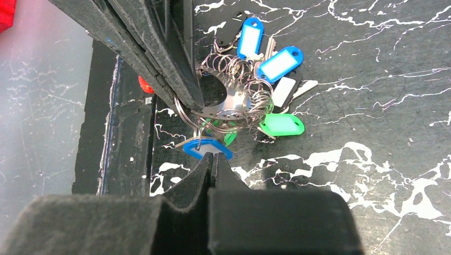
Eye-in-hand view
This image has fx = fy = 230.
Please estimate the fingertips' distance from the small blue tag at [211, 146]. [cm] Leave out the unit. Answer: 0.7
